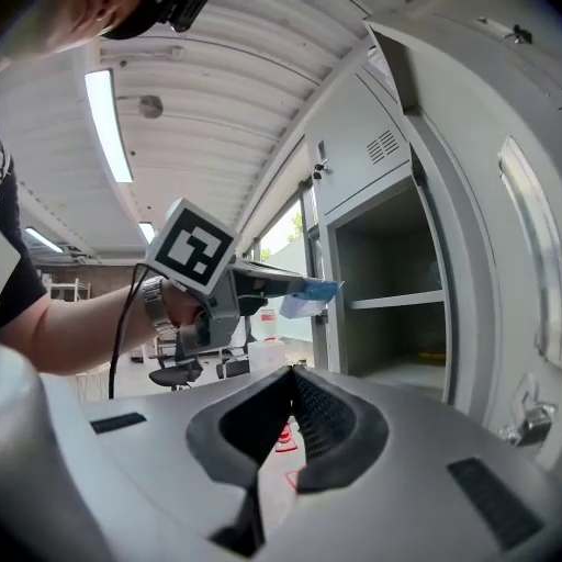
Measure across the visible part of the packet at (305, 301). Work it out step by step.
Actual span ≈ 10.0 cm
Edges: (286, 318), (330, 281)
Span in the image = √((330 − 286)² + (318 − 281)²) = 57 px
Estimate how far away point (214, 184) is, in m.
1.988
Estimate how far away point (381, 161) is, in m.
0.278
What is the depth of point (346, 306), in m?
0.418
